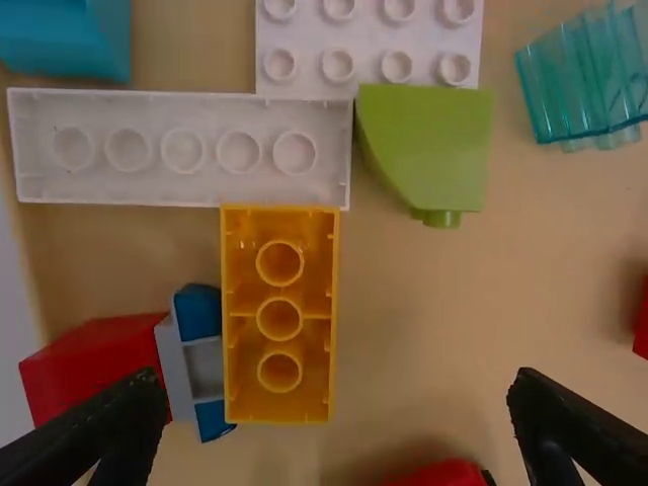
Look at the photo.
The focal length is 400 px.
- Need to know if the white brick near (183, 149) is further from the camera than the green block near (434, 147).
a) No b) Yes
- b
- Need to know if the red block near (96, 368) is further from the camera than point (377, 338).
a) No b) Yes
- a
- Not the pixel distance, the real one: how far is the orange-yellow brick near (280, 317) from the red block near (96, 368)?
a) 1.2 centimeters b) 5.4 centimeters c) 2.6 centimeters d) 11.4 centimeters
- b
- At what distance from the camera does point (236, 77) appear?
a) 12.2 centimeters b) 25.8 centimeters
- a
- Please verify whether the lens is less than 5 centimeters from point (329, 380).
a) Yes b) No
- b
